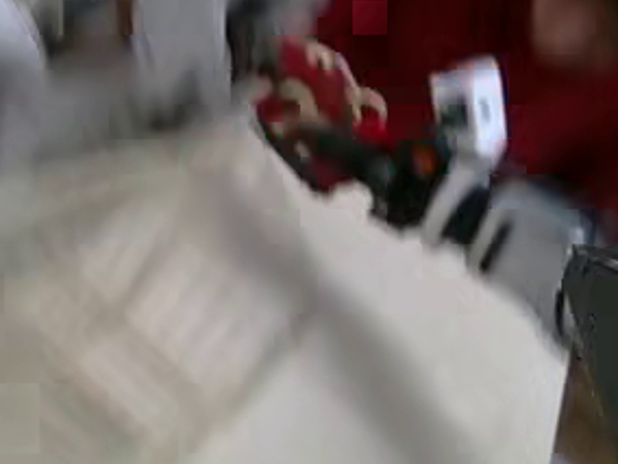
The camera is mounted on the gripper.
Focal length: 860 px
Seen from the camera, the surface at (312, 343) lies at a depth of 50.6 centimeters.
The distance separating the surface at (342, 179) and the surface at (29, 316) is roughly 18.0 centimeters.
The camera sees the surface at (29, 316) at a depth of 37.2 centimeters.
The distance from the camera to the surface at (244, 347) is 46.2 centimeters.
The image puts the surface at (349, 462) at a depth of 44.5 centimeters.
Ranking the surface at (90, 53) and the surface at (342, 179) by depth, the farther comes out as the surface at (342, 179).
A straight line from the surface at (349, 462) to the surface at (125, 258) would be 15.6 centimeters long.
